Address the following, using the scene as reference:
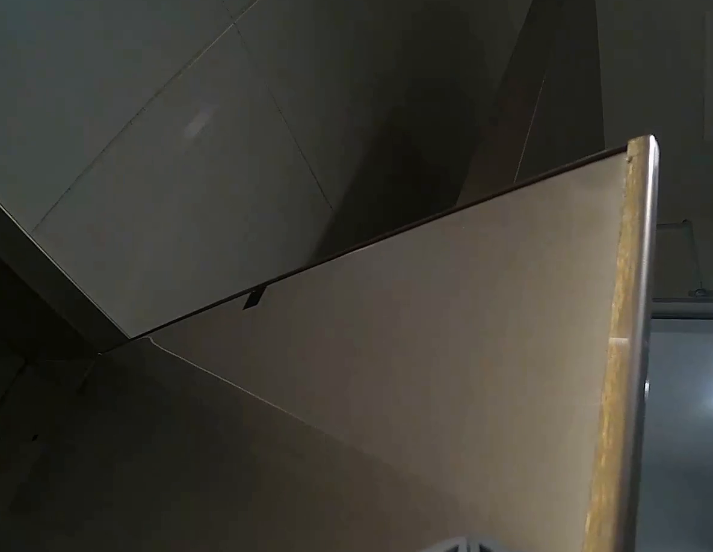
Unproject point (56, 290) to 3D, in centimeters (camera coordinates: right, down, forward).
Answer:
(-19.7, 0.6, 40.0)

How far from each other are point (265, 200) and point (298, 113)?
11.4 cm

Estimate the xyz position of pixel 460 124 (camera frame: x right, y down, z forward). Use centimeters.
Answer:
(18.6, -28.2, 109.6)

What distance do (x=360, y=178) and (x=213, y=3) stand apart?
28.5cm

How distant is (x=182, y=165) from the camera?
52.0 cm

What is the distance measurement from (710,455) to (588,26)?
2190 mm

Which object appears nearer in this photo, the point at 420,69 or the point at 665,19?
the point at 420,69

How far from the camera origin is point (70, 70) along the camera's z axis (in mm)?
429

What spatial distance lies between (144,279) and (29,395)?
5.00 inches

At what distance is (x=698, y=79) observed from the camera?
4.339 ft

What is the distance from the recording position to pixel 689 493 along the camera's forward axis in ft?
7.945

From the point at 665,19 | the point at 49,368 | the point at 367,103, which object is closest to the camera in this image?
the point at 49,368

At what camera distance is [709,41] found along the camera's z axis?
124.6 cm

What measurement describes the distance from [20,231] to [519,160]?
15.33 inches

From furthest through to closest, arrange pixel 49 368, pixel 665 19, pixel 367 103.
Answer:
pixel 665 19 → pixel 367 103 → pixel 49 368

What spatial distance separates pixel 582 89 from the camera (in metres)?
0.901

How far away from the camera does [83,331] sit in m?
0.415

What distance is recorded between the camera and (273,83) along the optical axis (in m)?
0.629

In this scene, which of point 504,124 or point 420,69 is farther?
point 420,69

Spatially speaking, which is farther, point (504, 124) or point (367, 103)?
point (367, 103)

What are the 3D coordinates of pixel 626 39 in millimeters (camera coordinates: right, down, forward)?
(617, -573, 1335)

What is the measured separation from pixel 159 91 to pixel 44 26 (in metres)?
0.107

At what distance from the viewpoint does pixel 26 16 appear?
1.308 ft
